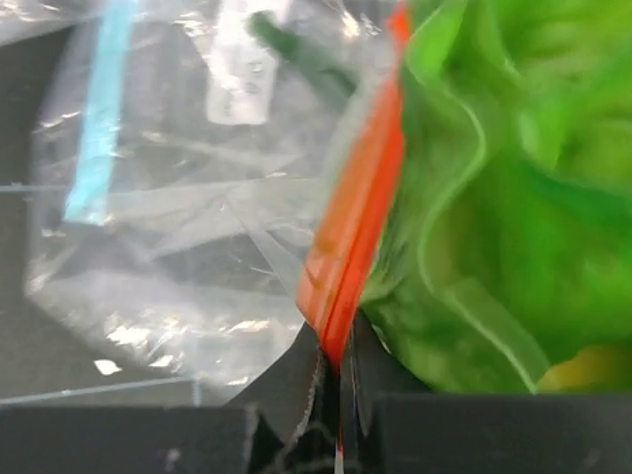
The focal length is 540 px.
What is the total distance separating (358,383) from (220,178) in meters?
0.22

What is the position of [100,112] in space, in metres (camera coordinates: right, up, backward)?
(-0.108, 0.062, -0.277)

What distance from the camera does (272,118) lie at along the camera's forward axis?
0.989 feet

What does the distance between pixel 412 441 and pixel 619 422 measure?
0.043ft

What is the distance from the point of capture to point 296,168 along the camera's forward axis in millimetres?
302

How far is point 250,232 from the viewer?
0.993 feet

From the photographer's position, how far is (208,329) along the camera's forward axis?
0.999 feet

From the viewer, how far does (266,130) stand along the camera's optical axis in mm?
301

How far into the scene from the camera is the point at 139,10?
27.3 cm

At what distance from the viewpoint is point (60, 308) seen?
0.28 meters

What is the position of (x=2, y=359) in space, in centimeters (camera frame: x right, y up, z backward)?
(-15.9, -6.2, -27.8)

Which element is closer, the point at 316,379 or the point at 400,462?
the point at 400,462

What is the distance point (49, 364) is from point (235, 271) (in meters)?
0.11

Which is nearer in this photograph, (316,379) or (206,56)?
(316,379)

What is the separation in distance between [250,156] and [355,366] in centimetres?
21.8

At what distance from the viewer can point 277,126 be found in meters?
0.30

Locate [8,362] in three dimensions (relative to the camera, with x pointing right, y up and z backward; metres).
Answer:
(-0.156, -0.064, -0.279)

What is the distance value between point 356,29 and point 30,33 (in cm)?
16.5

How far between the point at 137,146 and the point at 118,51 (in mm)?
47

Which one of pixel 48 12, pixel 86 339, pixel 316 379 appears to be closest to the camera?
pixel 316 379

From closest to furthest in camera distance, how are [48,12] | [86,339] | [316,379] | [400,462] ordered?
[400,462] → [316,379] → [48,12] → [86,339]

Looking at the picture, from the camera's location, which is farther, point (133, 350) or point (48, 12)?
point (133, 350)

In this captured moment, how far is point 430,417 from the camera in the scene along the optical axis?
0.108ft
